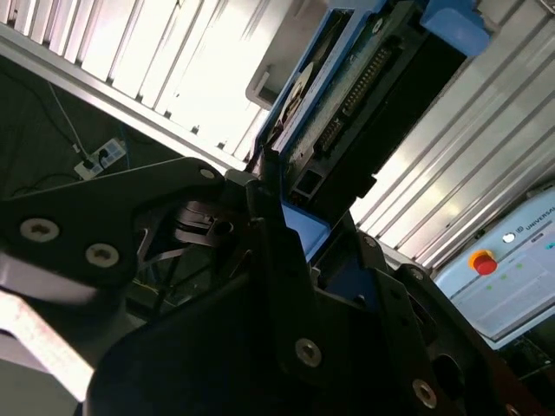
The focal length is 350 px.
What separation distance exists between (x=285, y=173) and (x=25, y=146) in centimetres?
159.7

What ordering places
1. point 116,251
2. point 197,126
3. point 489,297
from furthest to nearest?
point 489,297
point 197,126
point 116,251

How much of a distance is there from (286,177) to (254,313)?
0.074m

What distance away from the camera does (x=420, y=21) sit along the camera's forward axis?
0.334 ft

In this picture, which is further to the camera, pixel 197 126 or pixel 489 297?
pixel 489 297

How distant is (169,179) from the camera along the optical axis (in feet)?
0.317

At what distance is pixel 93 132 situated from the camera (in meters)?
1.326

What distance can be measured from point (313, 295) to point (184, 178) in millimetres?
50

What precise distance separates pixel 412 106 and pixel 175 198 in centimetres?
8.1

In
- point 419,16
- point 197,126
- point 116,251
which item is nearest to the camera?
point 116,251

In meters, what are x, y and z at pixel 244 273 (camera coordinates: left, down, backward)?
(0.008, 0.017, -0.087)

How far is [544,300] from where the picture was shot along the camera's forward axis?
1.848 ft

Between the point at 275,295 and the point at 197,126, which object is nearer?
the point at 275,295

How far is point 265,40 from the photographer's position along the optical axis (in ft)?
1.331

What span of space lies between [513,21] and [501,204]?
0.822 ft

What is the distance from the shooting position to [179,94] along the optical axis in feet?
1.447

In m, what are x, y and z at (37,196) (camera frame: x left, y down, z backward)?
(0.050, -0.002, -0.071)

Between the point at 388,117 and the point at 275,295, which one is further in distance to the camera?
the point at 388,117

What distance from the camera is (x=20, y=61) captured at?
16.38 inches

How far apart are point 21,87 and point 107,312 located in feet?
5.116

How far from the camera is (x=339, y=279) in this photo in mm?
120

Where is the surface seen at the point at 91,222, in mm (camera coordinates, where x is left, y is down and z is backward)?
(39, 3, -72)

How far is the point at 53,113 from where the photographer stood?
1295mm
